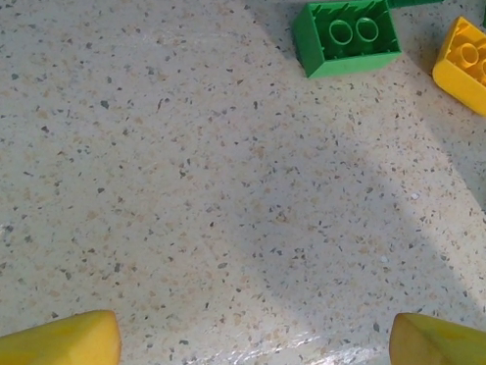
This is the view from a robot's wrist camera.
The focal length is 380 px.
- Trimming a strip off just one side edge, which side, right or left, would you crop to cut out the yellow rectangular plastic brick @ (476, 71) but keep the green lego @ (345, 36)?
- Right
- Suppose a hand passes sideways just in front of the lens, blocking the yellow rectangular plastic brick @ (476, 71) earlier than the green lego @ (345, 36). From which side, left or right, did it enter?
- Right
